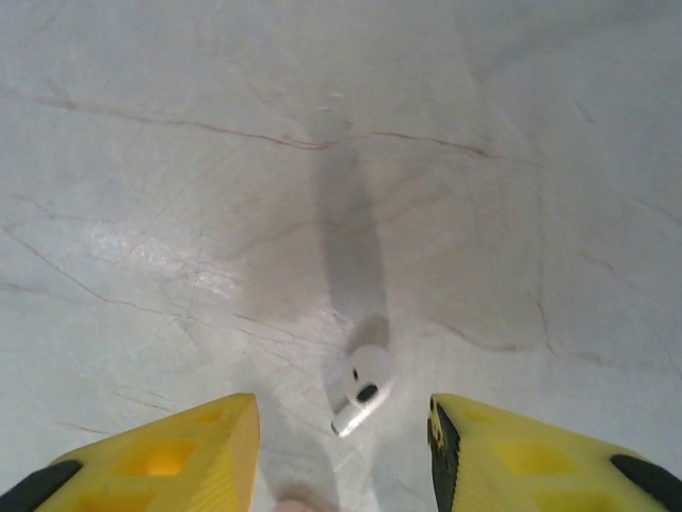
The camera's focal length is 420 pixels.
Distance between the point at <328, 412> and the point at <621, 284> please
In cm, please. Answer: ~9 centimetres
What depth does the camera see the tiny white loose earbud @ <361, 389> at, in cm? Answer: ~11 centimetres
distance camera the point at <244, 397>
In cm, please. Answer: ~9 centimetres
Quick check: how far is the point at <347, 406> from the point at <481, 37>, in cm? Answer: ~10 centimetres
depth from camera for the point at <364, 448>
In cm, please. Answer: ~13 centimetres
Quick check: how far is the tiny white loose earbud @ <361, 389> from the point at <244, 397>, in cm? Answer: ~4 centimetres
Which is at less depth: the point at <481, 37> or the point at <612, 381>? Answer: the point at <481, 37>
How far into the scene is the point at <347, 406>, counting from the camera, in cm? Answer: ~12 centimetres
